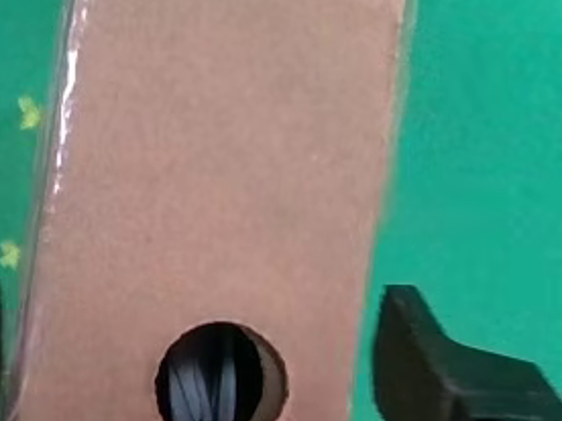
In camera coordinates, the surface at (x=5, y=31) has a depth of 38 centimetres.
The surface at (x=420, y=161) has a depth from the camera of 40 centimetres.
The estimated depth of the surface at (x=418, y=135) from the camera is 40 centimetres.
The scene depth at the surface at (x=45, y=66) is 38 centimetres.
From where the picture was taken, the surface at (x=17, y=25) is about 38 centimetres away.
The surface at (x=520, y=123) appears at a camera distance of 41 centimetres.
Along the camera's viewing axis, the surface at (x=7, y=112) is 37 centimetres out.
